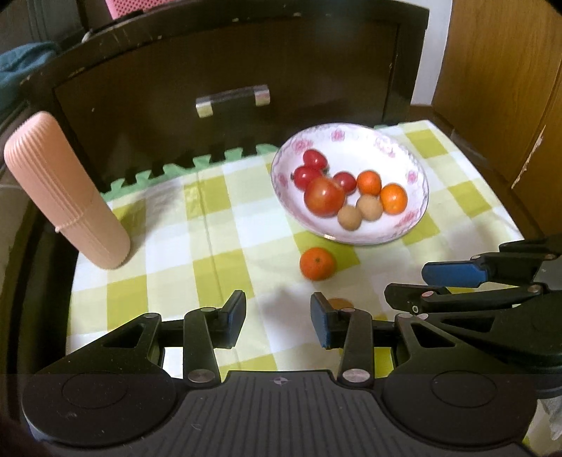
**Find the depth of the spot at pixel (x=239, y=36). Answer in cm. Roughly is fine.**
23 cm.

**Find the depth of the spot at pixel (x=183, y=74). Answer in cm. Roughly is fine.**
25 cm.

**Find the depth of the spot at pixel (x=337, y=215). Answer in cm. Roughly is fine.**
27 cm.

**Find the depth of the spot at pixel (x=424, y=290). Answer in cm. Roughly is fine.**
14 cm.

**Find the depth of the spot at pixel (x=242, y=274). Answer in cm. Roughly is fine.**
26 cm.

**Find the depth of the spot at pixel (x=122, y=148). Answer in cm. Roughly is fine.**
31 cm.

